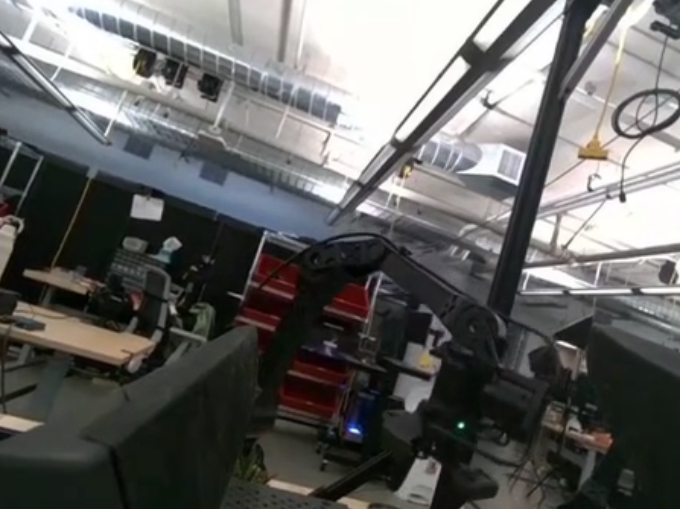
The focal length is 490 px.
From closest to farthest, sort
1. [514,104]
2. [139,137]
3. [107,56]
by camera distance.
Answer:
1. [514,104]
2. [107,56]
3. [139,137]

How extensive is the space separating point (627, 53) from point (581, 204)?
133.3 centimetres

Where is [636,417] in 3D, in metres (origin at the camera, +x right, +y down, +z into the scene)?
(0.055, 0.030, 0.085)

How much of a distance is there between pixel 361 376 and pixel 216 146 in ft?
8.26

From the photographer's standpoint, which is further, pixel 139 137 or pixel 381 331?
pixel 139 137

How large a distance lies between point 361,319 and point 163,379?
406.8cm

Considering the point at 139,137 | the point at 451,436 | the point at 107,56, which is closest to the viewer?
the point at 451,436

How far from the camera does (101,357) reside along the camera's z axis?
1.92 m

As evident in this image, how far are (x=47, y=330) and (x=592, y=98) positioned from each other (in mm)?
3054

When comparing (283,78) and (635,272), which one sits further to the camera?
(635,272)

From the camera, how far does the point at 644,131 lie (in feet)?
8.22

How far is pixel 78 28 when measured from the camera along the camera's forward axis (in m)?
4.07

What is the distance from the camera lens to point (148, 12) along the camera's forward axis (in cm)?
348.7

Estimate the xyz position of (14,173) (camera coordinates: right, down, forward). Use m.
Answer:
(-2.425, -0.601, 3.910)

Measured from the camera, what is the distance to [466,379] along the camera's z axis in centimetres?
58.0

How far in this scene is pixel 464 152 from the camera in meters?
3.44

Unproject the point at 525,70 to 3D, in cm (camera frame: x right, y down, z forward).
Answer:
(105.2, -104.1, 271.6)

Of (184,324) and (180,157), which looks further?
(180,157)

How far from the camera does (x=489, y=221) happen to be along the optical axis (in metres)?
4.67

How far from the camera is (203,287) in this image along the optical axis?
13.605 feet

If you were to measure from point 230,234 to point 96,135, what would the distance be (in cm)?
161.3

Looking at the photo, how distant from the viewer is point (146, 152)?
15.930 ft

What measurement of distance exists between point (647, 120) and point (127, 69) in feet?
12.58
